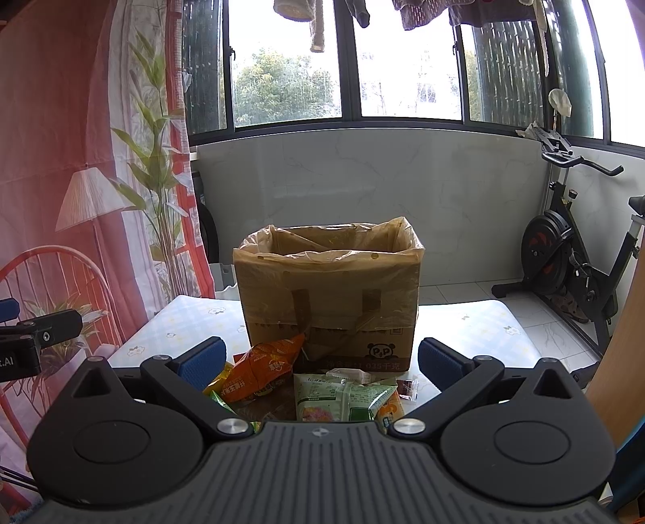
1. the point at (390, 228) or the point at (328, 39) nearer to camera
point at (390, 228)
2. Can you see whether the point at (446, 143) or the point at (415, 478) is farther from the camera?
point at (446, 143)
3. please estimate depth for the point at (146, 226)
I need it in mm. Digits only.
752
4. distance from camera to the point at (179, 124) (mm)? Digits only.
863
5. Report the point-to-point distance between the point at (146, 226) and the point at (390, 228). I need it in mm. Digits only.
659
